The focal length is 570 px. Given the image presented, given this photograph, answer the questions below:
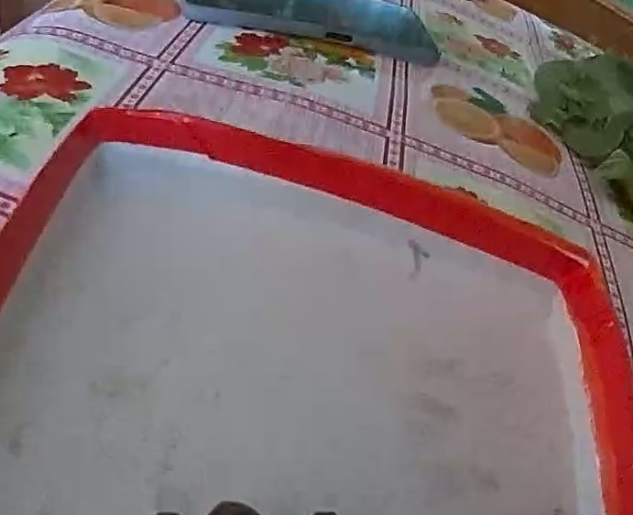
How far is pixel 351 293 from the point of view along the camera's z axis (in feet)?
0.63

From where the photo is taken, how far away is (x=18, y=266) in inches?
5.82

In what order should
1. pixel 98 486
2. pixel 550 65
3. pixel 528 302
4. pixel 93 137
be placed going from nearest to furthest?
1. pixel 98 486
2. pixel 93 137
3. pixel 528 302
4. pixel 550 65

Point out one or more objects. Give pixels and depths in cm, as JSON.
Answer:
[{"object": "red-rimmed tray", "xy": [613, 341], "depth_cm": 18.5}, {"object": "phone", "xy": [311, 16], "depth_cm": 33.0}]

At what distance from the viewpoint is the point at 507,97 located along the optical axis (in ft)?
1.18

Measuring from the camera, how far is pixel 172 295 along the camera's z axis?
171 mm

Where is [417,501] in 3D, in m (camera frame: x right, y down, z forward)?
(0.030, 0.068, 0.148)

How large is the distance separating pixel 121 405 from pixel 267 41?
24.1cm

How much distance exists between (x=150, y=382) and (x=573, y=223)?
0.762ft

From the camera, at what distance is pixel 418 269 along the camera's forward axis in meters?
0.21

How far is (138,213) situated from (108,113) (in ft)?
0.12

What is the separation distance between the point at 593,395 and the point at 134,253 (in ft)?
0.55

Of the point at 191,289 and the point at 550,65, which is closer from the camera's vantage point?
the point at 191,289

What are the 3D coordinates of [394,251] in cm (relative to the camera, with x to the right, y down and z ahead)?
(3.0, -0.3, 21.4)

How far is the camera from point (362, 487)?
14.6cm

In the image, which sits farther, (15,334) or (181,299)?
(181,299)

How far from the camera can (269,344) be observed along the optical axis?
16.9 centimetres

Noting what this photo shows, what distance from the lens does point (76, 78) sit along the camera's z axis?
0.24 m
